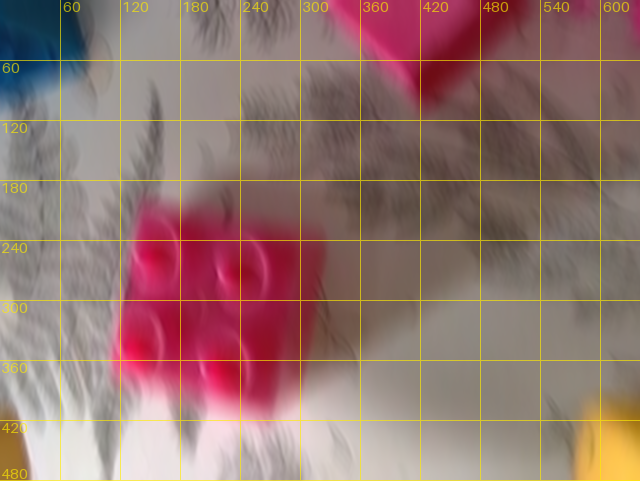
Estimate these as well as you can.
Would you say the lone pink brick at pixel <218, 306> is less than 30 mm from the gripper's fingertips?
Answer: No.
